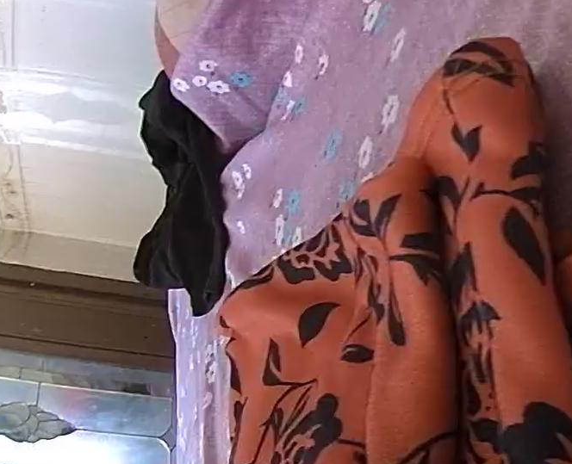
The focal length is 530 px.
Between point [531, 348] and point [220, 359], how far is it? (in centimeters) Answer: 51.0 centimetres.
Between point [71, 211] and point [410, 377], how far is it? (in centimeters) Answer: 138.3 centimetres.
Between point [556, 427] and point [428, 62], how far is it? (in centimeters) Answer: 19.7 centimetres.
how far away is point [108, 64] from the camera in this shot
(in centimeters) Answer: 179.0 centimetres.
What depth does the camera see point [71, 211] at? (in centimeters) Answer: 135.1 centimetres.
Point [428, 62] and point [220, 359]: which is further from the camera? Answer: Point [220, 359].
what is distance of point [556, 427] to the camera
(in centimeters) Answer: 8.5 centimetres.
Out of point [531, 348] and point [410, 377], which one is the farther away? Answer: Point [410, 377].
